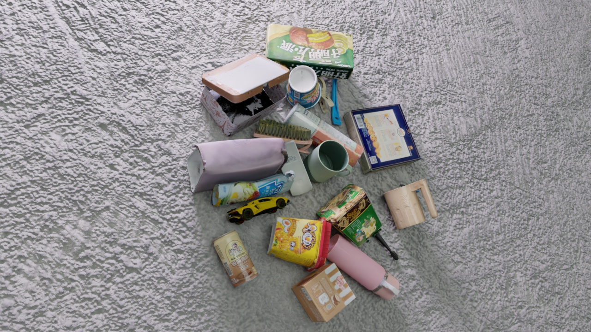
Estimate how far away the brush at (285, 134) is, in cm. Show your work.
Opposite edges: (256, 125), (312, 143)
Physical span parallel to the image plane ≈ 14.4 cm
Apparent span = √((312 - 256)² + (143 - 125)²) = 59 px
Focal length ≈ 420 px
Depth = focal length · physical span / apparent span = 420 · 14.4 / 59 = 102.5 cm
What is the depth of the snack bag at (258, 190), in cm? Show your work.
Opposite edges: (211, 196), (293, 181)
Physical span parallel to the image plane ≈ 19.0 cm
Apparent span = √((293 - 211)² + (196 - 181)²) = 83 px
Depth = focal length · physical span / apparent span = 420 · 19.0 / 83 = 96.1 cm
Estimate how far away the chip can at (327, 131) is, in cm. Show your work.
Opposite edges: (289, 112), (358, 159)
Physical span parallel to the image plane ≈ 22.0 cm
Apparent span = √((358 - 289)² + (159 - 112)²) = 83 px
Depth = focal length · physical span / apparent span = 420 · 22.0 / 83 = 111.3 cm
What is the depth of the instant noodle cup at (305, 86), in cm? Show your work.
Opposite edges: (306, 65), (306, 108)
Physical span parallel to the image plane ≈ 11.2 cm
Apparent span = 108 - 65 = 43 px
Depth = focal length · physical span / apparent span = 420 · 11.2 / 43 = 109.4 cm
